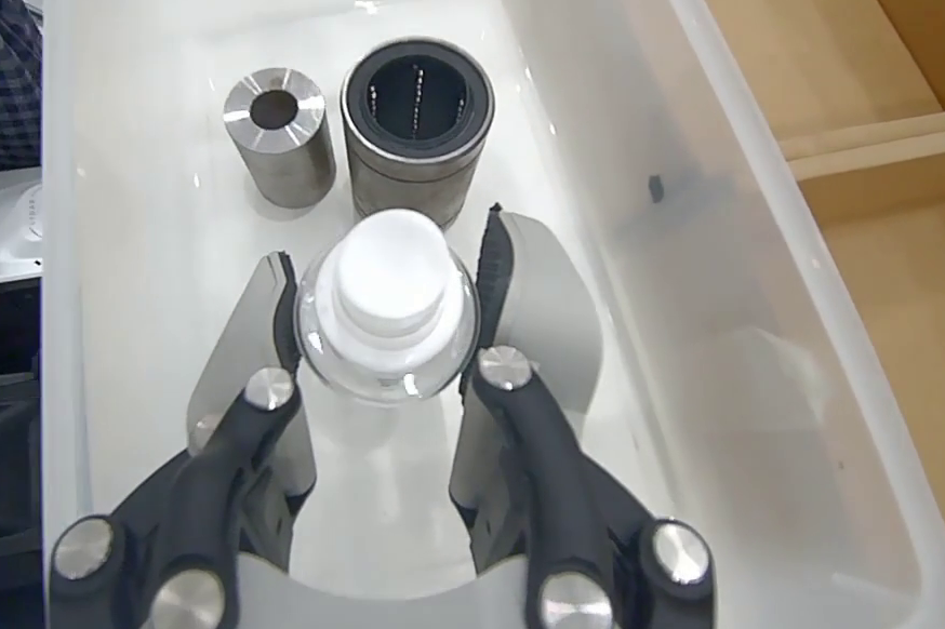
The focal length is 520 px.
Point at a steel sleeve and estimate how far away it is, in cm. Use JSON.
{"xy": [276, 136], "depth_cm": 19.2}
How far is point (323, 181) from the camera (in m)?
0.228
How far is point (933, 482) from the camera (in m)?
0.198
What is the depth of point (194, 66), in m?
0.261
